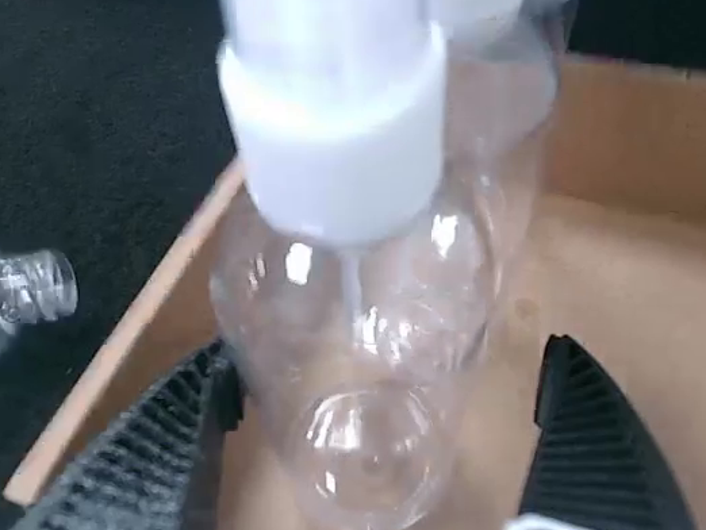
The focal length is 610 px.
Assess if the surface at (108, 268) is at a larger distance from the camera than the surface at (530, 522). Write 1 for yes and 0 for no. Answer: 1
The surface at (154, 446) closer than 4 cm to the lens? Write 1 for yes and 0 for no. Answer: 0
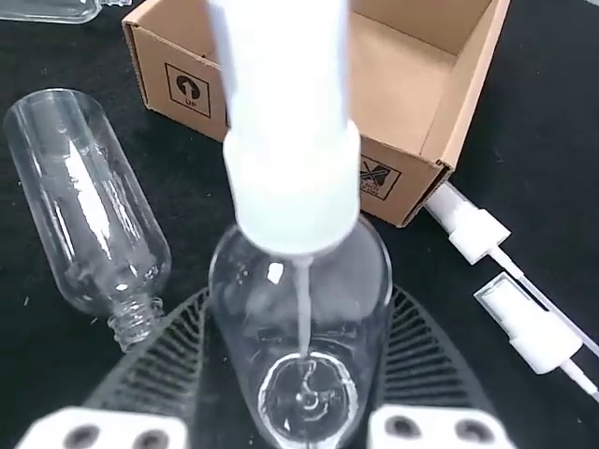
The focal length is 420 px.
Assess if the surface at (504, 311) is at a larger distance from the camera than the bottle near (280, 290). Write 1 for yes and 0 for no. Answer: 1
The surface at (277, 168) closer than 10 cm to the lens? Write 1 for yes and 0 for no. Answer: 1
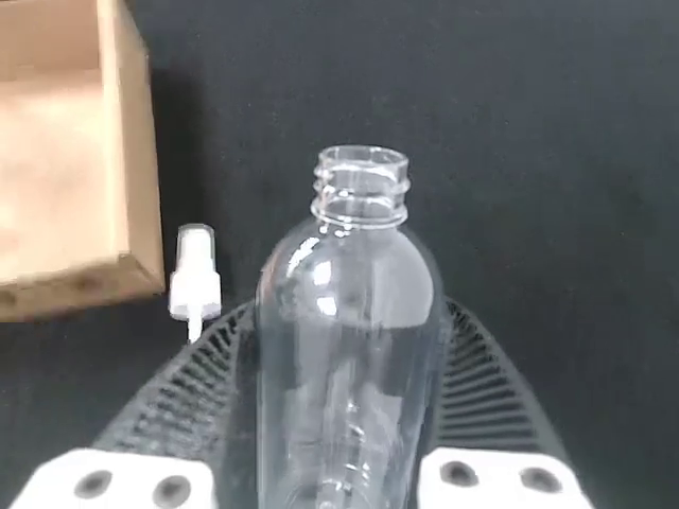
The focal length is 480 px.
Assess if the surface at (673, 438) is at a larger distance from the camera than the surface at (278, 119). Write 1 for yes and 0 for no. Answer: 0
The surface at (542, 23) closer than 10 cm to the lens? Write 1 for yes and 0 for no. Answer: 0
